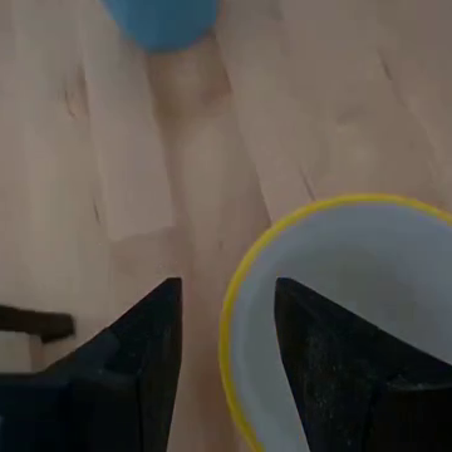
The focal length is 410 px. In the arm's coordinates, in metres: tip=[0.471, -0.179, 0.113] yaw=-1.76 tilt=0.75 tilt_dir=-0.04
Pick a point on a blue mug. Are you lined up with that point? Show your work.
Blue mug: pixel (163, 24)
Going straight down, the gripper lands at: (238, 310)
Error right in the image ≈ -0.042 m
Error up in the image ≈ 0.193 m
Image right, in the arm's axes = (cos(yaw), sin(yaw)) = (cos(-1.76), sin(-1.76)) = (-0.188, -0.982)
Image up, in the arm's axes = (-sin(yaw), cos(yaw)) = (0.982, -0.188)
Move = error right * image right + error up * image up = -0.042 * (-0.188, -0.982) + 0.193 * (0.982, -0.188) = (0.197, 0.005) m
New position = tip + move = (0.471, -0.179) + (0.197, 0.005) = (0.668, -0.174) m
Distance to move = sqrt(0.197^2 + 0.005^2) = 0.197 m
Lined up (within 0.02 m)? 0.197 >= 0.02, so no
